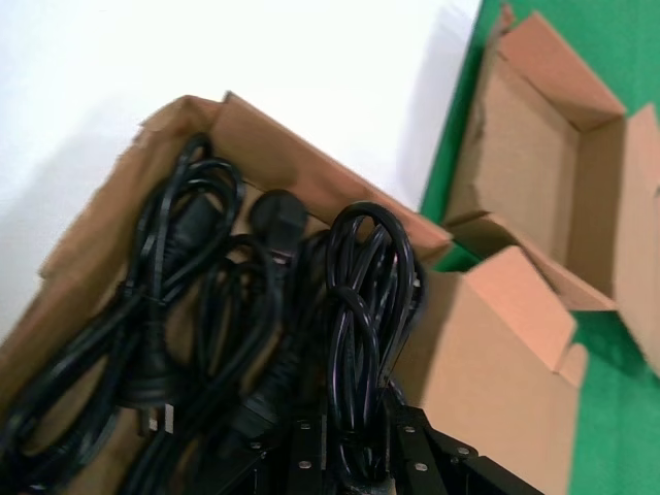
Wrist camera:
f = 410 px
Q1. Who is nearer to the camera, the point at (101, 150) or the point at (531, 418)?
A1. The point at (101, 150)

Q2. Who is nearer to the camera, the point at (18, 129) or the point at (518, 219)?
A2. The point at (18, 129)

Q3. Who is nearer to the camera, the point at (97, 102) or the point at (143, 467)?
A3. The point at (143, 467)

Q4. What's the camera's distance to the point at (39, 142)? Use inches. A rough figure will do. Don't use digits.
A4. Nine inches

